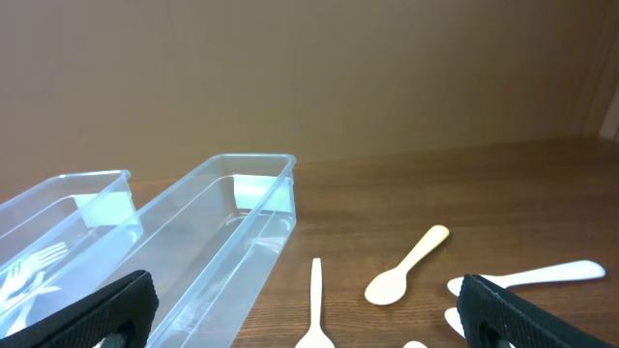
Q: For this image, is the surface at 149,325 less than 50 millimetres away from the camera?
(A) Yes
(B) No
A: (B) No
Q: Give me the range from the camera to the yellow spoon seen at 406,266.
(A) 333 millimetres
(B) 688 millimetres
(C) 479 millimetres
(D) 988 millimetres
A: (A) 333 millimetres
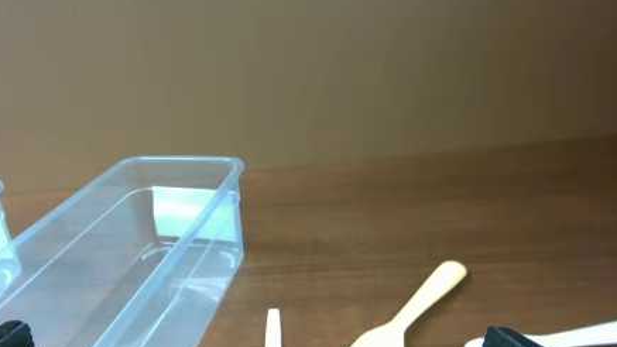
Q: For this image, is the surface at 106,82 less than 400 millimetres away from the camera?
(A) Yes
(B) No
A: (B) No
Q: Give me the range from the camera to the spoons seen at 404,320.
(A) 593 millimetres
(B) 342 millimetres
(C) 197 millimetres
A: (B) 342 millimetres
